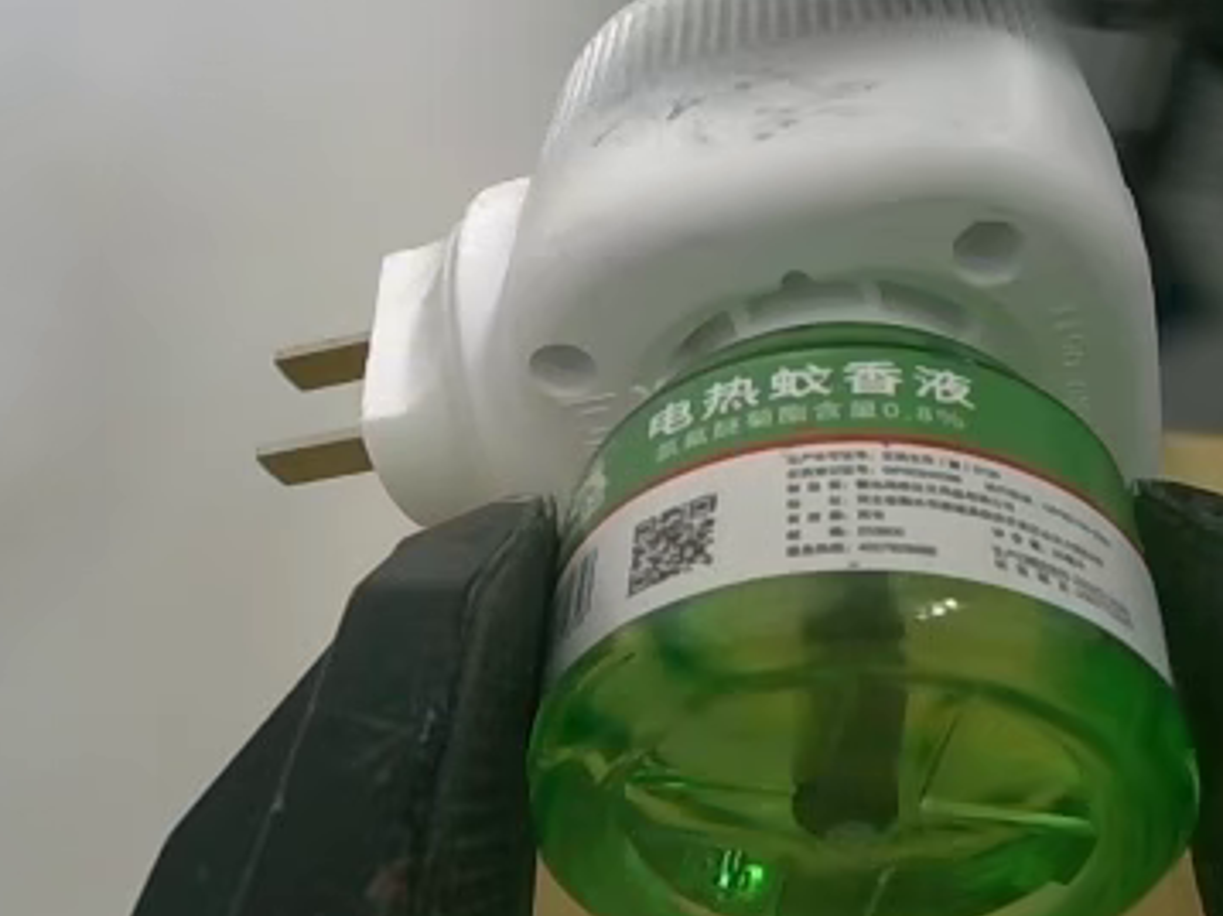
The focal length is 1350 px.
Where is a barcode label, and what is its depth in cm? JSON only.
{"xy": [678, 541], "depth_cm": 7.9}
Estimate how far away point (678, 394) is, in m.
0.09
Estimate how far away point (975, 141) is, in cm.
9.4
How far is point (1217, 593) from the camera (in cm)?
8.2
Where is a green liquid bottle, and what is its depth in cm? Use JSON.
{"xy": [859, 743], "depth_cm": 7.7}
